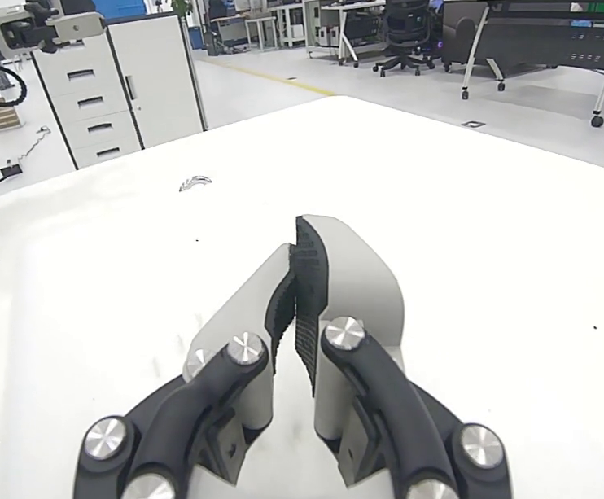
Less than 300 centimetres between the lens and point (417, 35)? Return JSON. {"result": false}
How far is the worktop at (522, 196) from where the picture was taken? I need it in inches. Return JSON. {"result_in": 13.6}
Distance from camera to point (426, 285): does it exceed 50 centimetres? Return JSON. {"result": false}
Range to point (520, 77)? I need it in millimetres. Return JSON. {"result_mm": 3516}
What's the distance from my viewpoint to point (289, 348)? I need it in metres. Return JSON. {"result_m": 0.230}
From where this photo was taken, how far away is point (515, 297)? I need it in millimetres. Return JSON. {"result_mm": 248}
